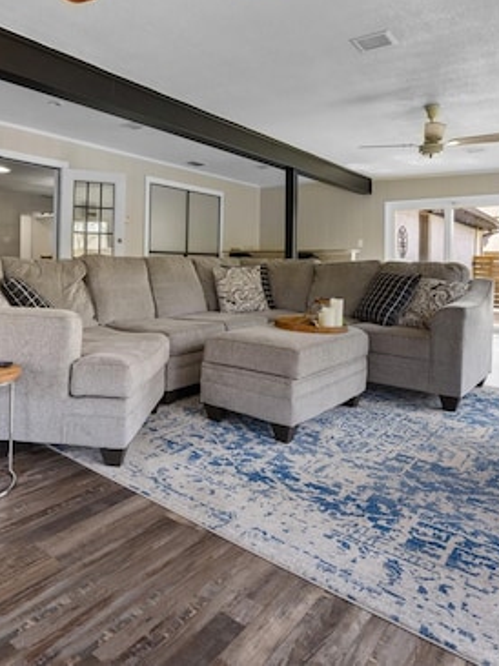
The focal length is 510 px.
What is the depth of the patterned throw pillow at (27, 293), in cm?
297.5
